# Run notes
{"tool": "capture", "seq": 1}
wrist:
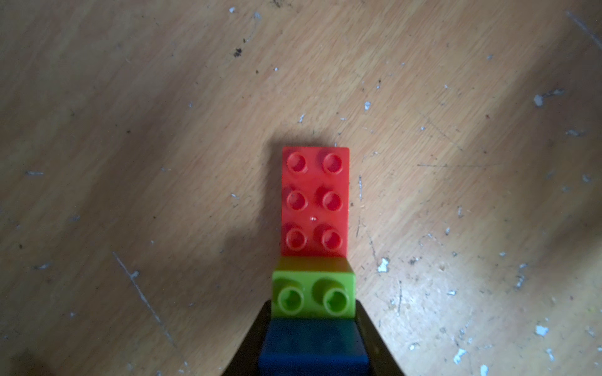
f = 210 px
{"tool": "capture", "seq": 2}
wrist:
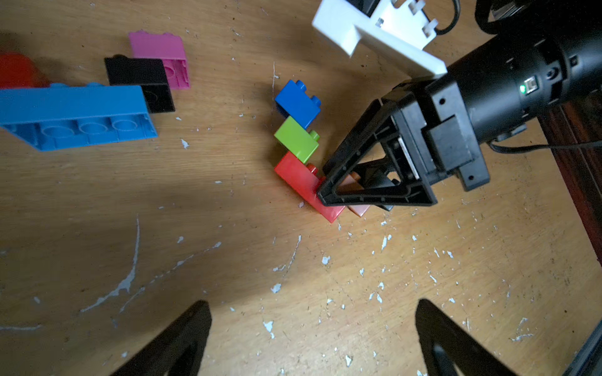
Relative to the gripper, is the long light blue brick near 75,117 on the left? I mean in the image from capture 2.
yes
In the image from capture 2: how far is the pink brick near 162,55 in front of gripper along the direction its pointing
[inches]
4.4 in
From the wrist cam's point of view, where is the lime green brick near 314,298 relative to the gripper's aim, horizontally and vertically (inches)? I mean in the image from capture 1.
0.1 in right, then 0.7 in up
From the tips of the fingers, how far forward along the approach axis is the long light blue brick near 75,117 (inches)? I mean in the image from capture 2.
2.5 in
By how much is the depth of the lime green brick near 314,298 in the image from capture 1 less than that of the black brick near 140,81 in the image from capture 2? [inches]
2.3 in
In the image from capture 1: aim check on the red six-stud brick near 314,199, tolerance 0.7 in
no
